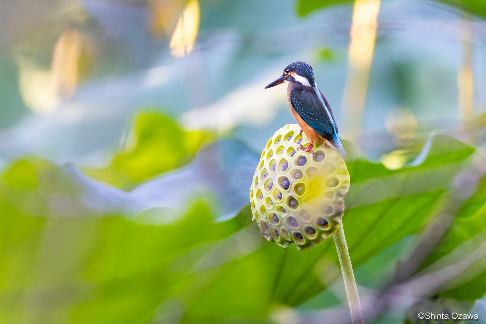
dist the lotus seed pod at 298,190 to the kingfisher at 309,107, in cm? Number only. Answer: 9.8
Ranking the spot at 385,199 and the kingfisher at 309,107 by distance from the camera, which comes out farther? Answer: spot at 385,199
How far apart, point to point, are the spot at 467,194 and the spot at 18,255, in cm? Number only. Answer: 59.8
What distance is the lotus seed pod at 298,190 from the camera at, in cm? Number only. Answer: 58.5
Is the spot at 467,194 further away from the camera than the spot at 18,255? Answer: Yes
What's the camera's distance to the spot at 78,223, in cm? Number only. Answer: 64.2
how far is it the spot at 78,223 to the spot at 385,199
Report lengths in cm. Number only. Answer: 37.4
